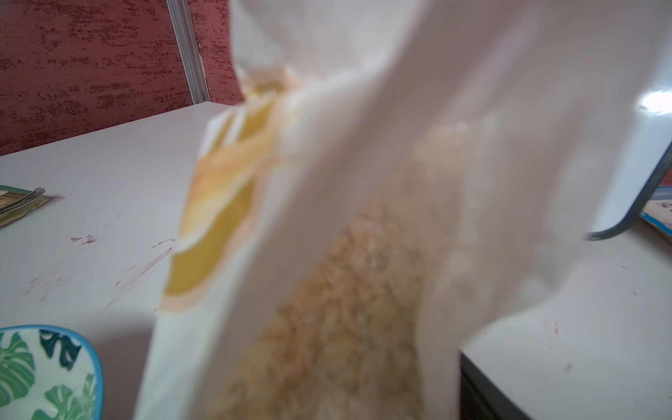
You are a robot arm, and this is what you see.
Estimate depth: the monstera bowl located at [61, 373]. It's 10.8 centimetres away.
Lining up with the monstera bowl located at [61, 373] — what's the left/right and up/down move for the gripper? Correction is 12.4 centimetres left and 2.5 centimetres down.
